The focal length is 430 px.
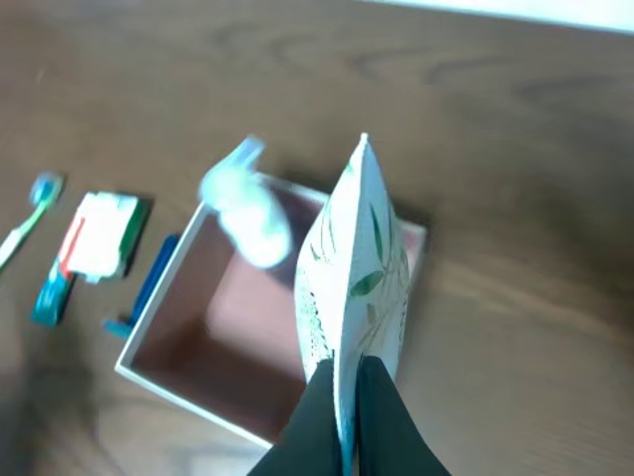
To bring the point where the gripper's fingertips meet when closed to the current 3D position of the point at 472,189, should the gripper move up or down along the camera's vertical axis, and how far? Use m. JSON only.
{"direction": "up", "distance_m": 0.084}

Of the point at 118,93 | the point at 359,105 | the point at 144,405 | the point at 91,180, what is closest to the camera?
the point at 144,405

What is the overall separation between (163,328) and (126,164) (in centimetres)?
24.5

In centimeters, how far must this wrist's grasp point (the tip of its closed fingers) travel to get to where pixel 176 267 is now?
30.6

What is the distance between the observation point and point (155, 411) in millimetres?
423

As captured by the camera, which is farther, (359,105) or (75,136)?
(75,136)

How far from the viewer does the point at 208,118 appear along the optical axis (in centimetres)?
53.2

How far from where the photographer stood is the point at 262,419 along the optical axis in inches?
15.58

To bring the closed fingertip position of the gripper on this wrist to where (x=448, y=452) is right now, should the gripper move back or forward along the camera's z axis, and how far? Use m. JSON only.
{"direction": "forward", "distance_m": 0.261}

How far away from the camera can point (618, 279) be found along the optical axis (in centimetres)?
37.0

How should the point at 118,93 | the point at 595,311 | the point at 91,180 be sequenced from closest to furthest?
the point at 595,311
the point at 91,180
the point at 118,93

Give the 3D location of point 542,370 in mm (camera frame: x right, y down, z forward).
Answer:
(197, 116, 360)

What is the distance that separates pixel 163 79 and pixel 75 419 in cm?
40.8

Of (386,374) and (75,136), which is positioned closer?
(386,374)

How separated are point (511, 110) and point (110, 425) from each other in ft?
1.71

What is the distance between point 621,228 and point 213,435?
1.412 feet

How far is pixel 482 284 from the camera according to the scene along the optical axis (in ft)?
1.30

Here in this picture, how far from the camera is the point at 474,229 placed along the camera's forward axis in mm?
415

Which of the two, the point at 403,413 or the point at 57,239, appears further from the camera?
the point at 57,239

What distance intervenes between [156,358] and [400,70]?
0.40 metres

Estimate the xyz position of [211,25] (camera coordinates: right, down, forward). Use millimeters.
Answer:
(-140, -286, 585)

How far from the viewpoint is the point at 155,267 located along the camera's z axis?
46.7 cm

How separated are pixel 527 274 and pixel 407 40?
31.3 centimetres

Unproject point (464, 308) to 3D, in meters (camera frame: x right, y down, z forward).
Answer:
(0.138, 0.066, 0.392)

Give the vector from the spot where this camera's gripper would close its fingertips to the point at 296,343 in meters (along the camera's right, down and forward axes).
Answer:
(-0.026, 0.066, 0.319)

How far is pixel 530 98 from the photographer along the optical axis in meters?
0.45

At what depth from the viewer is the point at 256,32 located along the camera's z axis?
56.5cm
